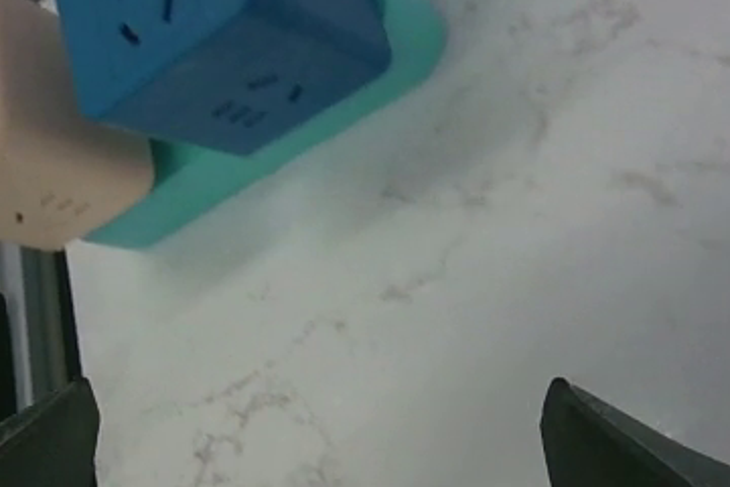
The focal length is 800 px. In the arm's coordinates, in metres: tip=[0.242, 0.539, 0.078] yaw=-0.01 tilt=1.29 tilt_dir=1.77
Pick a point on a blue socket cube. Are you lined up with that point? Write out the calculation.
Blue socket cube: at (222, 19)
Where the gripper would land if lowered straight down: (475, 450)
Error right in the picture ≈ -0.011 m
Error up in the picture ≈ 0.081 m
Picture right, in the arm's axes = (cos(yaw), sin(yaw)) = (cos(-0.01), sin(-0.01)) = (1.000, -0.010)
Picture up, in the arm's axes = (-sin(yaw), cos(yaw)) = (0.010, 1.000)
Move = error right × picture right + error up × picture up = -0.011 × (1.000, -0.010) + 0.081 × (0.010, 1.000) = (-0.010, 0.081) m
New position = tip + move = (0.242, 0.539) + (-0.010, 0.081) = (0.232, 0.620) m
Length of the move = √((-0.010)² + 0.081²) = 0.082 m
Lined up (within 0.02 m)? 0.082 ≥ 0.02, so no
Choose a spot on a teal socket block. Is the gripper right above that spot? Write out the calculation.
Teal socket block: at (199, 179)
Where the gripper would land if lowered straight down: (475, 450)
Error right in the picture ≈ -0.084 m
Error up in the picture ≈ 0.095 m
Picture right, in the arm's axes = (cos(yaw), sin(yaw)) = (cos(-0.01), sin(-0.01)) = (1.000, -0.010)
Picture up, in the arm's axes = (-sin(yaw), cos(yaw)) = (0.010, 1.000)
Move = error right × picture right + error up × picture up = -0.084 × (1.000, -0.010) + 0.095 × (0.010, 1.000) = (-0.083, 0.096) m
New position = tip + move = (0.242, 0.539) + (-0.083, 0.096) = (0.159, 0.635) m
Length of the move = √((-0.083)² + 0.096²) = 0.127 m
Lined up (within 0.02 m)? 0.127 ≥ 0.02, so no
